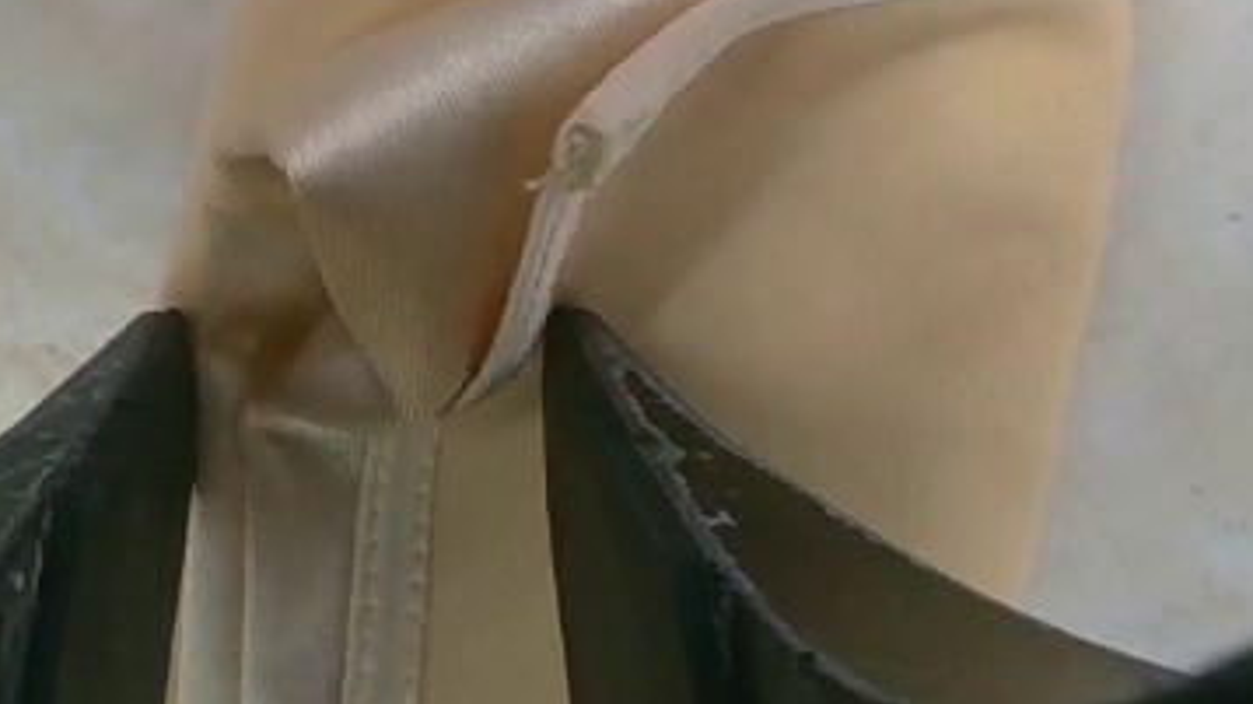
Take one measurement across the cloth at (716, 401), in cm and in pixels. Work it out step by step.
True span ≈ 9.4 cm
Endpoints: (168, 281), (1047, 474)
Span in the image = √((1047 - 168)² + (474 - 281)²) = 900 px
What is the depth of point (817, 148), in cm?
15.1
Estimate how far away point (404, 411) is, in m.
0.15
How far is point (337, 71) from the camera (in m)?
0.15
